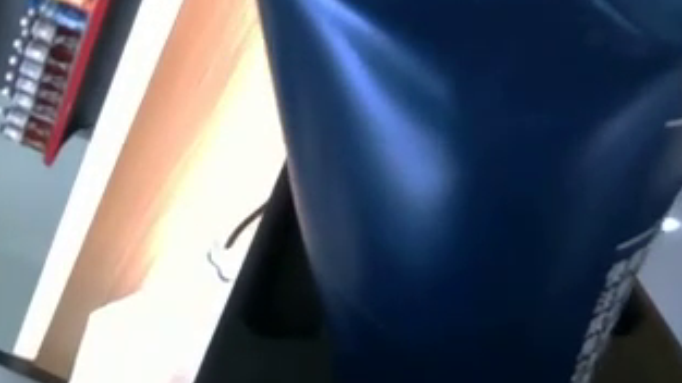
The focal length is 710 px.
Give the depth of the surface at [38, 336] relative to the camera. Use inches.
24.1 in

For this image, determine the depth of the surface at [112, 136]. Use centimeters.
43.5 cm

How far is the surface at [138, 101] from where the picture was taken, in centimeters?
40.8 cm

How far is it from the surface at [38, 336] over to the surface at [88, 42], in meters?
1.620 m

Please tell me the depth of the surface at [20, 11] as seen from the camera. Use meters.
2.081 m

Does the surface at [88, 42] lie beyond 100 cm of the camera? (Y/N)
Y

